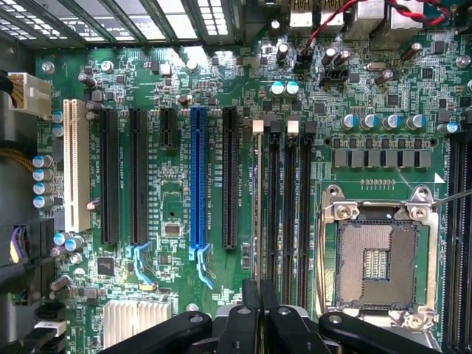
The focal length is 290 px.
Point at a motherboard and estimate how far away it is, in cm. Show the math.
Location: (210, 169)
Edges: (40, 194), (447, 186)
Size in the image = sqrt((447 - 40)**2 + (194 - 186)**2) = 407 px
Physical size ~ 27.0 cm
Distance = focal length * physical size / size in the image = 290 * 27.0 / 407 = 19.2 cm
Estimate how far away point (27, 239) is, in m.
0.18
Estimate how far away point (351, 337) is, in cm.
8.7
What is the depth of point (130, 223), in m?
0.20
